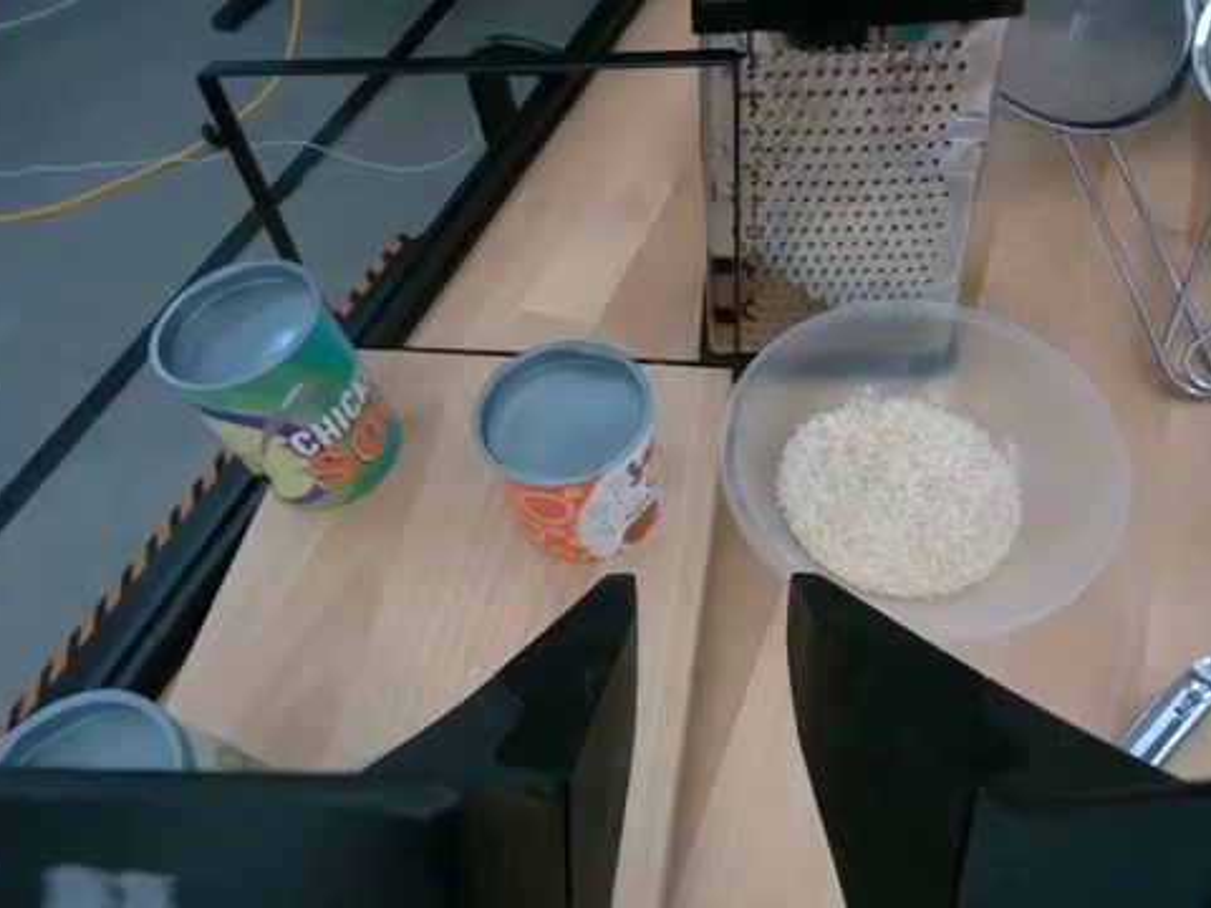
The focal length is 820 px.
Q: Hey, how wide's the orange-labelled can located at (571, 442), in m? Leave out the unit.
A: 0.060
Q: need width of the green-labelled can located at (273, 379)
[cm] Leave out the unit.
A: 6.0
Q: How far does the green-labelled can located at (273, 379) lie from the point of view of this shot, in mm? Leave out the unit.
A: 287
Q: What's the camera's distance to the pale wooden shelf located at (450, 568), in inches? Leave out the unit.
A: 12.9
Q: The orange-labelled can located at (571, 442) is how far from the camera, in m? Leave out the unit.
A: 0.292
